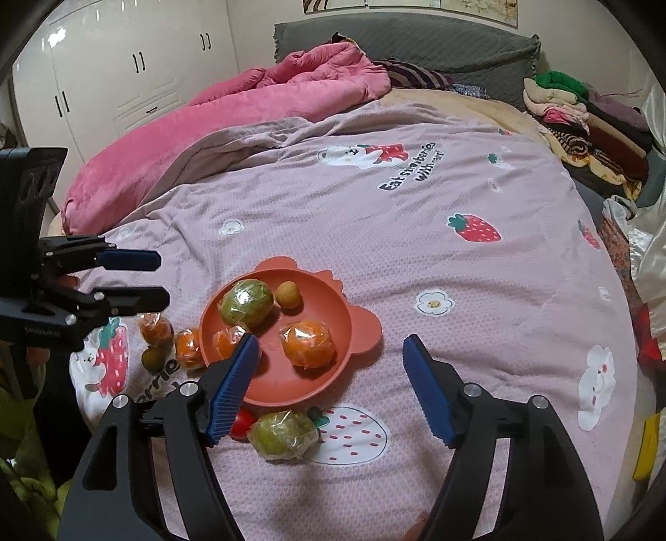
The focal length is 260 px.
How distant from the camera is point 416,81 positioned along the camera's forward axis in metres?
1.122

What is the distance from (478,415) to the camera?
60 millimetres

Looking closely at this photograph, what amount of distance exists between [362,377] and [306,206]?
0.240 meters

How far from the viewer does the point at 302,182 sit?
15.23 inches

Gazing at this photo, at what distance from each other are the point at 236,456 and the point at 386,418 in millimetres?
126

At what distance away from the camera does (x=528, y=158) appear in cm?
45.5

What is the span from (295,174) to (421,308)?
0.998 feet

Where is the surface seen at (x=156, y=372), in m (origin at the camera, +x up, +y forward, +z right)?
(-0.105, 0.213, -0.186)

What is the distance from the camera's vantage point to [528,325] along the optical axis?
0.189 metres

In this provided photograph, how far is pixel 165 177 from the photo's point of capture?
386 millimetres

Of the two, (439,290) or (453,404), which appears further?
(439,290)

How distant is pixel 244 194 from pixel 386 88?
1.079m

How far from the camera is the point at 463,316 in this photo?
8.24 inches

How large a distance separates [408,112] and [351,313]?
2.015 ft

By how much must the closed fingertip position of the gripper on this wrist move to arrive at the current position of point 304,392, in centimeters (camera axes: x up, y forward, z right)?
(-5.3, 5.1, -2.1)

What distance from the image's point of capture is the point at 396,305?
9.15 inches

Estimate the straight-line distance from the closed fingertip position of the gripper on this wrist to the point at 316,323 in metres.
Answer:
0.069

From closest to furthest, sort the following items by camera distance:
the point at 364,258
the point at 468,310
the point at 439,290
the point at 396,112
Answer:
the point at 468,310 → the point at 439,290 → the point at 364,258 → the point at 396,112

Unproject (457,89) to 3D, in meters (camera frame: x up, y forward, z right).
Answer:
(1.161, 1.142, 0.797)

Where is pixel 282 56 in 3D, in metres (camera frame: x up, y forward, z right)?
(1.915, 1.607, -0.422)

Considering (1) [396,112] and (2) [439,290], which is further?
(1) [396,112]

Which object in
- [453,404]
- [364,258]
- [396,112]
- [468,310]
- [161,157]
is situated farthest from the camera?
[396,112]

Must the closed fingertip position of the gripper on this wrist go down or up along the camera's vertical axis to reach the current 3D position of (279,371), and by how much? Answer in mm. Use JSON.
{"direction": "down", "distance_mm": 47}

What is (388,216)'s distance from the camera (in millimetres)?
320

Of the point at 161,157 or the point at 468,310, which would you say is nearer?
the point at 468,310

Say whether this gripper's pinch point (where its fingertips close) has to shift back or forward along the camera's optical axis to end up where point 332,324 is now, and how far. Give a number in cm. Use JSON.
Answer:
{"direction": "forward", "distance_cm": 9.5}

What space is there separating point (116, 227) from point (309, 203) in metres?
0.419
